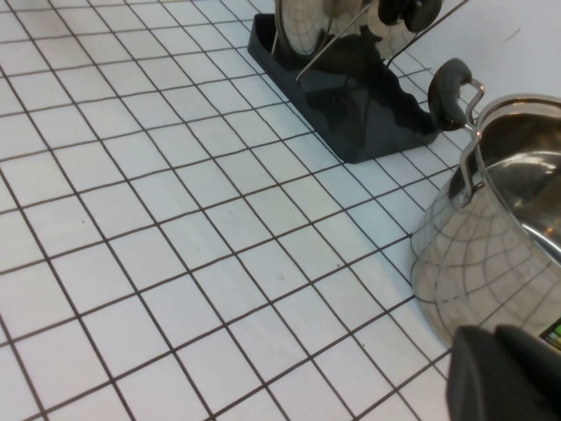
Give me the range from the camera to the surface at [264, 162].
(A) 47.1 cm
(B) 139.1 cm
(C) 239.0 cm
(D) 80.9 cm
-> A
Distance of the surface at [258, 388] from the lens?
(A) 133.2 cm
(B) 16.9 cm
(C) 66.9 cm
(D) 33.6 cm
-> D
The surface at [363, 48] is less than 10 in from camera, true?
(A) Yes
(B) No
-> B
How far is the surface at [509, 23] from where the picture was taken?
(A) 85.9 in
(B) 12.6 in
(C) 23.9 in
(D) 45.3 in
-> C
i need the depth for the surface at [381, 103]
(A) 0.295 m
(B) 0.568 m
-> B
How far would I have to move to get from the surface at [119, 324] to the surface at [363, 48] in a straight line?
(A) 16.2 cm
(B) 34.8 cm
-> B
